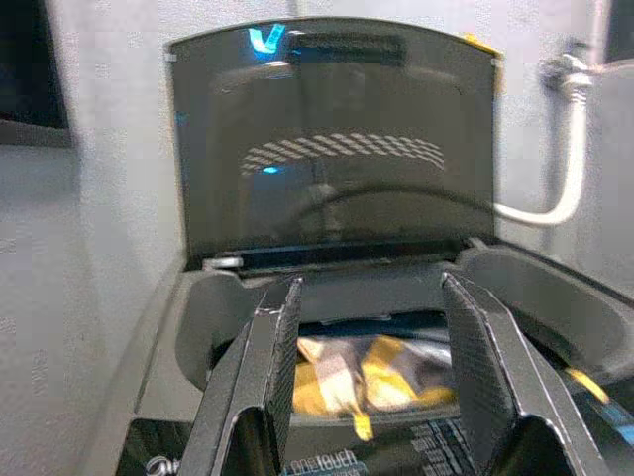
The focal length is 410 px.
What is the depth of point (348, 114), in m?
0.507
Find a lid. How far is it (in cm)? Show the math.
Pixel: (329, 131)
Endpoints: (179, 143), (492, 121)
Size in the image = √((492 - 179)² + (143 - 121)²) = 314 px
Actual size ≈ 40.8 cm
Distance from the camera = focal length · actual size / size in the image = 410 · 40.8 / 314 = 53.3 cm
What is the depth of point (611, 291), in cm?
39.7
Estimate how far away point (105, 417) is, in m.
0.237
